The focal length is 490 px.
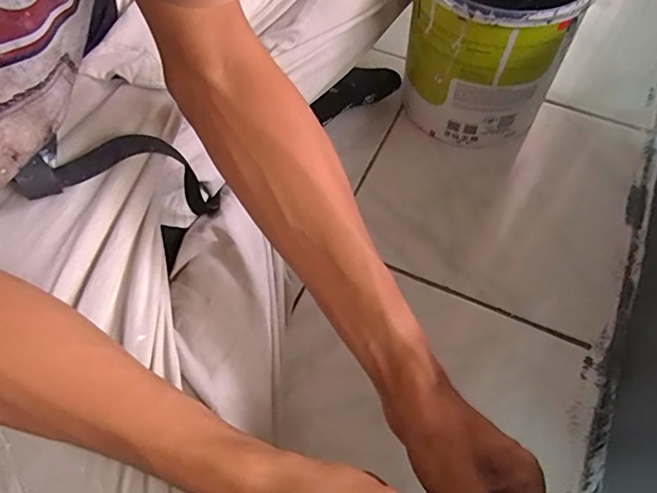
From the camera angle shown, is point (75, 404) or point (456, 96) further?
point (456, 96)

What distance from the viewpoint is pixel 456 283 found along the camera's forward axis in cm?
50.9

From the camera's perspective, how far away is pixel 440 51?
49.7 centimetres

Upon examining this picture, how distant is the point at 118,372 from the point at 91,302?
0.090 metres

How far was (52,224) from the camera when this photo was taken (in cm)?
39.0

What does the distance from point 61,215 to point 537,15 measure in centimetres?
43.9

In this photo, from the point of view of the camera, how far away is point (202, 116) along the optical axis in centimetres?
33.6

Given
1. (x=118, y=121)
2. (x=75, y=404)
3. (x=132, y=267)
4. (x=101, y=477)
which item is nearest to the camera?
(x=75, y=404)

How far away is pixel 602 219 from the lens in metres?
0.546

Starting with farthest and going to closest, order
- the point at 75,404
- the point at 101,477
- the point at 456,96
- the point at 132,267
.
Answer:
1. the point at 456,96
2. the point at 132,267
3. the point at 101,477
4. the point at 75,404

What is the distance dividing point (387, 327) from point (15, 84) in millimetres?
274

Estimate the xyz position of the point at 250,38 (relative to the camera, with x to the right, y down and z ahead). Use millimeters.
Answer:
(-51, -138, 319)

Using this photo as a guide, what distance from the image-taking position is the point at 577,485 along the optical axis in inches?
16.38

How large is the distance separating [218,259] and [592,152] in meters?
0.470

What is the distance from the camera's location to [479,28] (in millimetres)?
447

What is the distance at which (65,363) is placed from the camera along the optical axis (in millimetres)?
288

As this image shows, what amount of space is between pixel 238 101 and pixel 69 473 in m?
0.262

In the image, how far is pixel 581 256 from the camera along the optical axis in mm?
522

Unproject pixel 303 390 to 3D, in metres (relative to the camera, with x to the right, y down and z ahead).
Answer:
(-0.023, 0.137, 0.474)

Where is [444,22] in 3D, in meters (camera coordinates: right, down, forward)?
(0.114, -0.218, 0.465)

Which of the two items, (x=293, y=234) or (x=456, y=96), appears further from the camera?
(x=456, y=96)

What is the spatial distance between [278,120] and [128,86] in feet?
0.603
